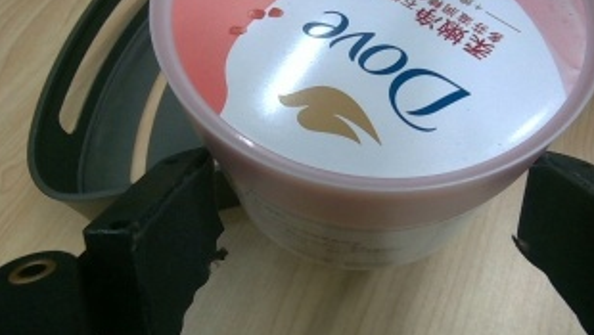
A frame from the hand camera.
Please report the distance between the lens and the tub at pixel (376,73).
2.8 inches
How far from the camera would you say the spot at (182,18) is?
3.1 inches
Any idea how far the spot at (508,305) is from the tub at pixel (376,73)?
6.0 inches
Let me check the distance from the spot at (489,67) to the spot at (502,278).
5.6 inches
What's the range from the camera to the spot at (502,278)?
7.1 inches
